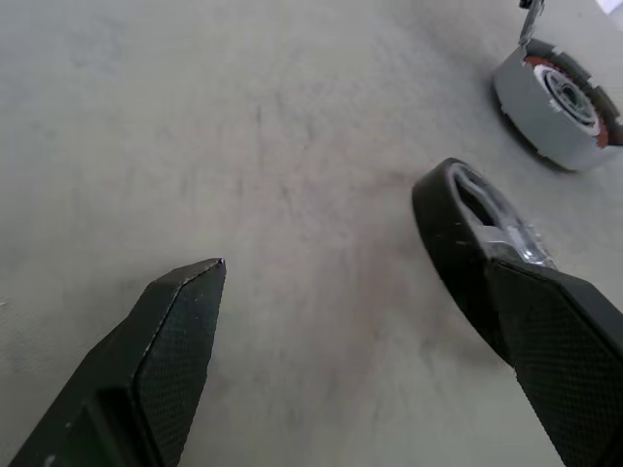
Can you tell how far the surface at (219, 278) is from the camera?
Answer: About 9.5cm.
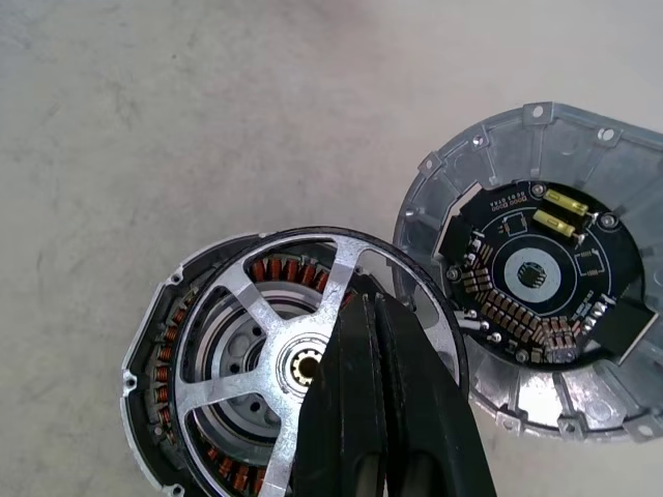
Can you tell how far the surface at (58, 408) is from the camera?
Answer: About 14.9cm.
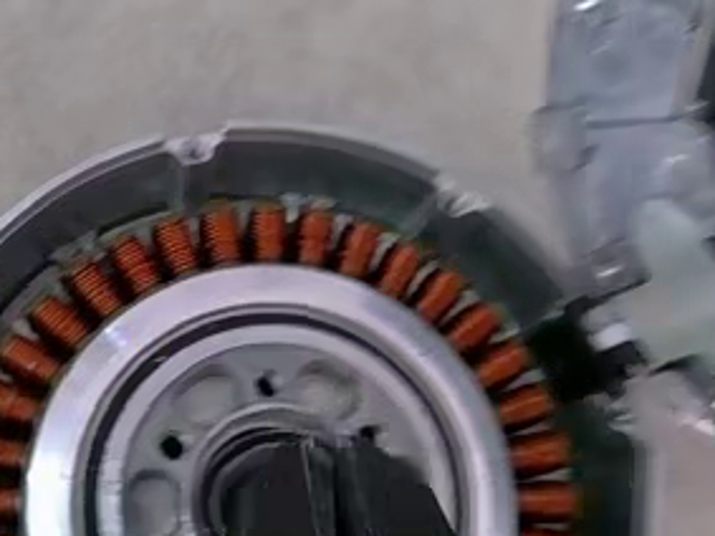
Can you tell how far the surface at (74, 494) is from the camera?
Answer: About 11.0cm.
